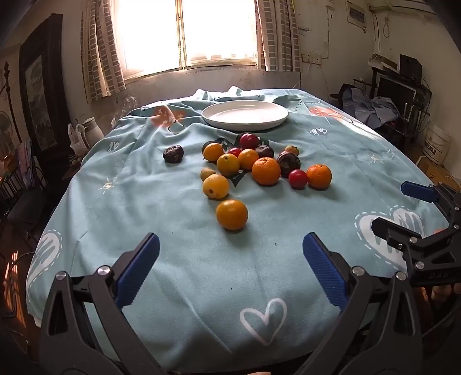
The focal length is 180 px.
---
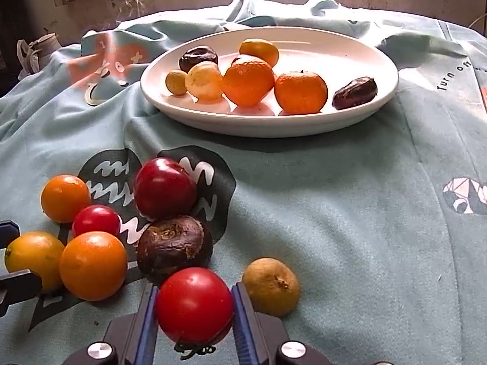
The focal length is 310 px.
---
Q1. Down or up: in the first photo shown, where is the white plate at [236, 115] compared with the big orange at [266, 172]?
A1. up

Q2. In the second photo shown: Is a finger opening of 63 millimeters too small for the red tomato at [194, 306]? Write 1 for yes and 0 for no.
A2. 0

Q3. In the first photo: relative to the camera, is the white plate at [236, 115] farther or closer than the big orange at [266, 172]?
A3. farther

